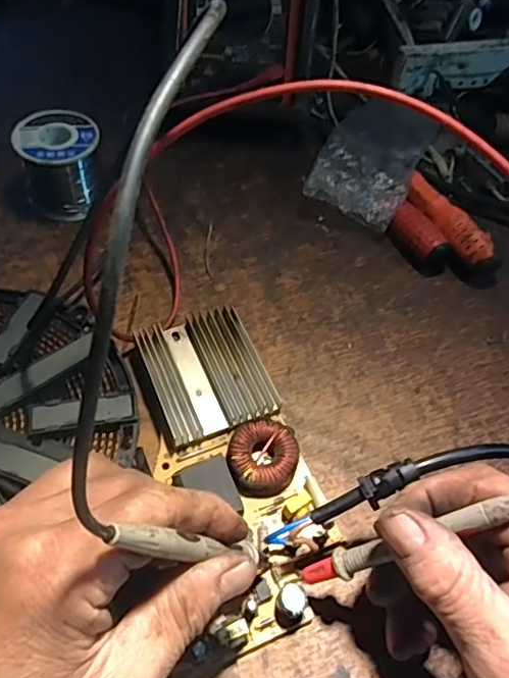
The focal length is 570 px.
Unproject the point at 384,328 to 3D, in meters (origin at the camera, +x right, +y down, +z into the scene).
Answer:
(0.080, -0.006, 0.352)

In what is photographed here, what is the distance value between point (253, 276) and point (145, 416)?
117mm

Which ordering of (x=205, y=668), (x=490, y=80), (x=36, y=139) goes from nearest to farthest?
(x=205, y=668) → (x=36, y=139) → (x=490, y=80)

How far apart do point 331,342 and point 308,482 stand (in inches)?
3.66

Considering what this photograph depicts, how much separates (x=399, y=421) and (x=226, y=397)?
9.7cm

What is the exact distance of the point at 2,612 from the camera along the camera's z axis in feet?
0.51

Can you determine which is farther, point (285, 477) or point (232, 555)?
point (285, 477)

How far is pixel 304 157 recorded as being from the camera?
1.419 feet

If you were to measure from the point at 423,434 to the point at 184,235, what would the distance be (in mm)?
199

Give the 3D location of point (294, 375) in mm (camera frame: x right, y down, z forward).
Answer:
(23, 21, 327)

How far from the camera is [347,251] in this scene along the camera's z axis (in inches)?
15.21

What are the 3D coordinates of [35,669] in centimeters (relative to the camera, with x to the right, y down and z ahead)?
(-6.0, 9.0, 15.6)

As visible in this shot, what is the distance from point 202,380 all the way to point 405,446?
116 millimetres

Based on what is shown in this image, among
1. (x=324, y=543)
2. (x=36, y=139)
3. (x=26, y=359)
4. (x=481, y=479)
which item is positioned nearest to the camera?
(x=481, y=479)

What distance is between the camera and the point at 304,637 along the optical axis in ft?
0.83

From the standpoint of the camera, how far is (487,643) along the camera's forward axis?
0.637ft

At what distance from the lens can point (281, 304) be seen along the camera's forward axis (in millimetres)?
356

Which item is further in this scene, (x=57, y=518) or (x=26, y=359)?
(x=26, y=359)

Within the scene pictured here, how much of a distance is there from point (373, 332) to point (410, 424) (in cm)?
6.2

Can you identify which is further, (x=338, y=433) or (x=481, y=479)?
(x=338, y=433)

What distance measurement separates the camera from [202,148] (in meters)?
0.43

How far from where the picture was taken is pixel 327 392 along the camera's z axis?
0.32 m

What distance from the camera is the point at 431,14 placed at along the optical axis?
48.1 cm
